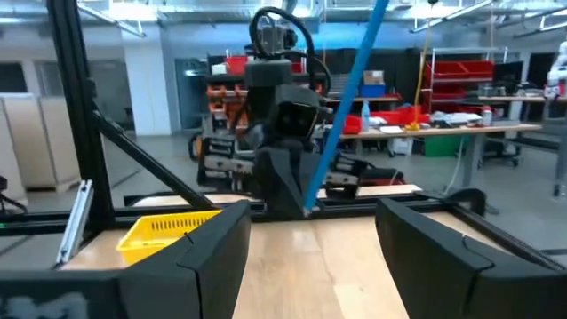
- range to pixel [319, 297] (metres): 0.37
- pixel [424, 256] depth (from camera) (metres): 0.07
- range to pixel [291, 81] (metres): 0.36
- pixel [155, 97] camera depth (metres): 5.11
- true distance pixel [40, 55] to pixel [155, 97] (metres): 1.64
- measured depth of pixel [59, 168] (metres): 3.29
